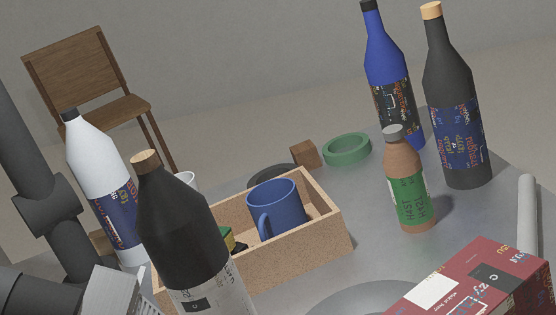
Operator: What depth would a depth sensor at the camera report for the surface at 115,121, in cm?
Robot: 265.6 centimetres
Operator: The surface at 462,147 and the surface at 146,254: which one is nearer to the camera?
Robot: the surface at 462,147
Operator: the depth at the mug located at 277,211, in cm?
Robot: 89.6 centimetres
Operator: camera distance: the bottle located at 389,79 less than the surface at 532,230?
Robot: nope
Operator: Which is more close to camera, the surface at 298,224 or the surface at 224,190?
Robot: the surface at 298,224
